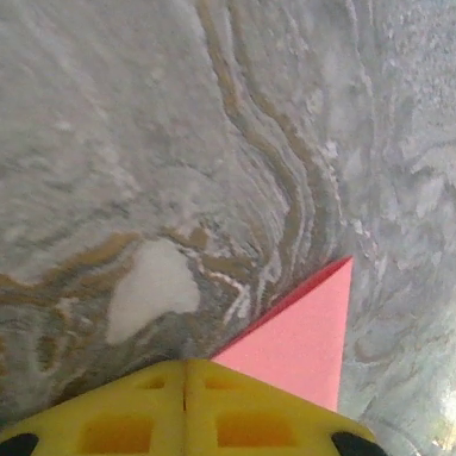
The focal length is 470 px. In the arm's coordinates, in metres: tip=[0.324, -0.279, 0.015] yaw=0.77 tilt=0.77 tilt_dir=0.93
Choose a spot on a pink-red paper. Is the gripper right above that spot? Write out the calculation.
Pink-red paper: pixel (292, 349)
Spot straight below the gripper: (176, 382)
Error right in the picture: about 0.040 m
Error up in the picture: about -0.011 m, after correcting for the viewing angle (in raw pixels, the point is above the landing spot)
Picture right, in the arm's axes = (cos(yaw), sin(yaw)) = (cos(0.77), sin(0.77)) = (0.718, 0.696)
Picture up, in the arm's axes = (-sin(yaw), cos(yaw)) = (-0.696, 0.718)
Move = error right * picture right + error up * picture up = 0.040 * (0.718, 0.696) + (-0.011) * (-0.696, 0.718) = (0.036, 0.020) m
Target = tip + move = (0.324, -0.279) + (0.036, 0.020) = (0.360, -0.259) m
Length of the move = sqrt(0.036^2 + 0.020^2) = 0.041 m
Lined up (within 0.02 m)? 0.041 >= 0.02, so no
